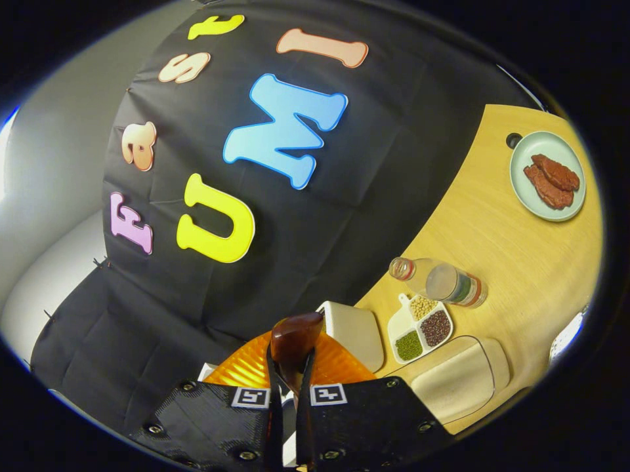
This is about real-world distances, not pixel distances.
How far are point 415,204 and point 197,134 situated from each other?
769mm

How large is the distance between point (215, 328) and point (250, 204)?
0.768 m

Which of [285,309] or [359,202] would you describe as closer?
[359,202]

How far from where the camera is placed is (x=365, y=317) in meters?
0.525

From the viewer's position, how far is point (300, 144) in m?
0.571

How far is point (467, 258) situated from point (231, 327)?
1019mm

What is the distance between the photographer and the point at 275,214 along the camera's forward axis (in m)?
0.675

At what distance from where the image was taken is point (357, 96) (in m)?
0.473

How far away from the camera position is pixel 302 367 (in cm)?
9.9

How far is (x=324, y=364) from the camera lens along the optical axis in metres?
0.091

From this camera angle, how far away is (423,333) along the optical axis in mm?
370

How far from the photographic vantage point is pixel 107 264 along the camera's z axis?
2.653ft

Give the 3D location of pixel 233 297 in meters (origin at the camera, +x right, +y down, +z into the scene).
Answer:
(-0.343, 0.302, 0.833)

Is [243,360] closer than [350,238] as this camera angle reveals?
Yes

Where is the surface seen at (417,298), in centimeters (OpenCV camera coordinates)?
(24.9, 16.5, 44.4)

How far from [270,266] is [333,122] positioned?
589 mm

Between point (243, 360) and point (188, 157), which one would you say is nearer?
point (243, 360)
